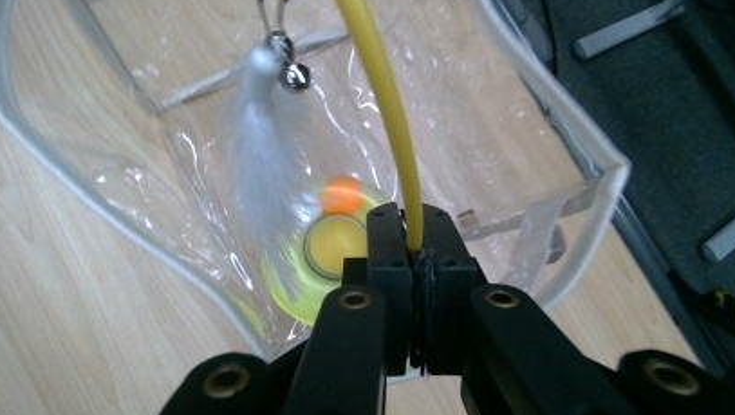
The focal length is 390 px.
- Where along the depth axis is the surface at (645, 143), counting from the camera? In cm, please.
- 130.7 cm
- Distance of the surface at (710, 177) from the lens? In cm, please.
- 133.5 cm
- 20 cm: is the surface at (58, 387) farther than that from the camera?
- yes
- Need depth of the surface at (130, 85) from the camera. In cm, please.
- 34.3 cm
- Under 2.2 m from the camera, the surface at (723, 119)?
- yes
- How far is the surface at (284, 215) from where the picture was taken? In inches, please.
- 13.3 in
